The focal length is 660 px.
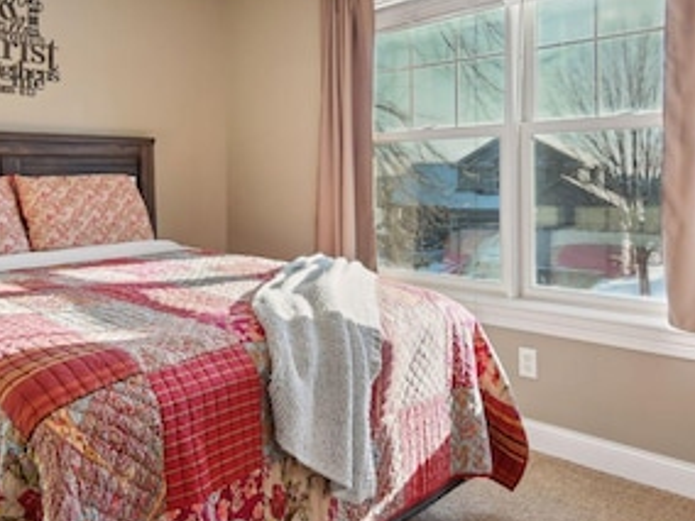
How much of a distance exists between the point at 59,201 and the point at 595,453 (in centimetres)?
254

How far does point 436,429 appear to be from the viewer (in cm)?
211

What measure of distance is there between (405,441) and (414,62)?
6.64 ft

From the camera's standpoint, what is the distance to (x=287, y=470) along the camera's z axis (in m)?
1.64

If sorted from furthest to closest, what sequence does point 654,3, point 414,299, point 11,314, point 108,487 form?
point 654,3 → point 414,299 → point 11,314 → point 108,487

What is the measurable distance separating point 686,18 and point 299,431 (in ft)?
6.43

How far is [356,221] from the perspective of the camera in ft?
11.2

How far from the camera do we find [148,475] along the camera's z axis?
1345mm

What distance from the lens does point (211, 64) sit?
4.06 metres

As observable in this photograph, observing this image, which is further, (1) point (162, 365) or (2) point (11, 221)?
(2) point (11, 221)

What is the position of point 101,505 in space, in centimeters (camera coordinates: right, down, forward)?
(-47, 45, 126)

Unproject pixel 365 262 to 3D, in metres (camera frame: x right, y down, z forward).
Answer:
(0.07, 0.00, 3.39)

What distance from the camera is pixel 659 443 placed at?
2.70m

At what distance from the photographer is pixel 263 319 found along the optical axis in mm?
1719

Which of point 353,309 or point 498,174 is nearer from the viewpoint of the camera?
point 353,309

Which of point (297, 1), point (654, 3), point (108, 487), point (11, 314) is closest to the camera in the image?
point (108, 487)

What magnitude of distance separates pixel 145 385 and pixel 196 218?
285cm

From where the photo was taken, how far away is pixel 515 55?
2.92 meters

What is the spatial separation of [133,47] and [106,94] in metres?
0.34

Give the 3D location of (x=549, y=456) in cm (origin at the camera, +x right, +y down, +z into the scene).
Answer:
(79, 77, 295)

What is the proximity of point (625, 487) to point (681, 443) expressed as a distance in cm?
26

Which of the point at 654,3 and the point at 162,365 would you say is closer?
the point at 162,365

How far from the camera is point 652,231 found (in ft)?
8.90
